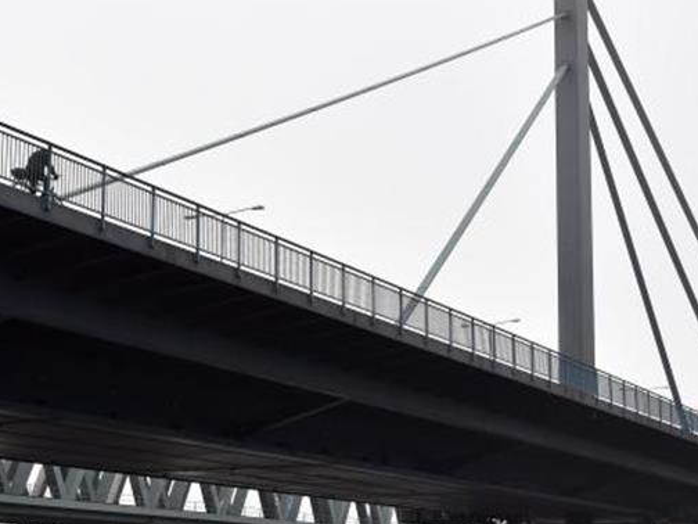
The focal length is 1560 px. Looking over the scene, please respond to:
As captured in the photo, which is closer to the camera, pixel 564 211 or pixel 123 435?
pixel 123 435

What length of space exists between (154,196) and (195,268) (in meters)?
1.57

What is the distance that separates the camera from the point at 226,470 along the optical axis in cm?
4700

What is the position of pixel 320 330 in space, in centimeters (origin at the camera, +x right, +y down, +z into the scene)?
(-63, 153, 3492)

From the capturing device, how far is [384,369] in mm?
39252

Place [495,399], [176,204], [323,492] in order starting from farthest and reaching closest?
[323,492] → [495,399] → [176,204]

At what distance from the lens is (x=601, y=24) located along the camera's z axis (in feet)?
204

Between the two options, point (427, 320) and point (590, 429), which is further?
point (590, 429)

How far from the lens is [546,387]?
4314 cm

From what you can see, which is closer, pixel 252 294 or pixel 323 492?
pixel 252 294

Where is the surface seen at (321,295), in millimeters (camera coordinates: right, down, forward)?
(-573, 733, 33761)

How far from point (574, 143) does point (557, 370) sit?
14939 millimetres

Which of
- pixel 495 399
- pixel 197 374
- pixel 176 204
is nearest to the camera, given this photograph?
pixel 176 204

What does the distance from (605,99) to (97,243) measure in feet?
119

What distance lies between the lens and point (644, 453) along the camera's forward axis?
56391mm

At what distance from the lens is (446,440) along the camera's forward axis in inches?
1872

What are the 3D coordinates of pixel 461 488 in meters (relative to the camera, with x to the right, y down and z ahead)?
(3.79, 7.62, 52.25)

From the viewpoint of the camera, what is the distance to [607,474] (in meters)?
58.9

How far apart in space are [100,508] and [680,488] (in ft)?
102

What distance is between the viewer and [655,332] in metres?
55.8

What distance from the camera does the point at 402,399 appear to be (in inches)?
1596

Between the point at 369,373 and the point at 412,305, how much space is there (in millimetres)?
2683

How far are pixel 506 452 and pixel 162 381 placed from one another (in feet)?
64.4
